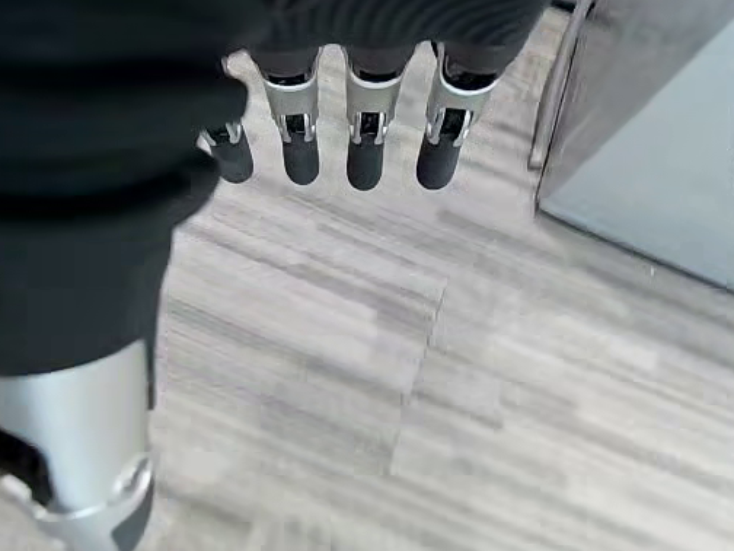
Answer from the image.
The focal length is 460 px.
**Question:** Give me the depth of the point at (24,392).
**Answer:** ~0.072 m.

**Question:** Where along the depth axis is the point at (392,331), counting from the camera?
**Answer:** ~0.626 m.

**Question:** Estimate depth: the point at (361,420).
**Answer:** ~0.569 m.

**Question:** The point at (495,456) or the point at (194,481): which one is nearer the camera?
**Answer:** The point at (194,481).

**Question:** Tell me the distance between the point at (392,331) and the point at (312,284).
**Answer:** ~0.127 m.

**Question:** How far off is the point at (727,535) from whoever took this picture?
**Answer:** ~0.615 m.

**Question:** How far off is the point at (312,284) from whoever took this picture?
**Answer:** ~0.629 m.

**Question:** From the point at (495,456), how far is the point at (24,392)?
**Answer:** ~0.599 m.

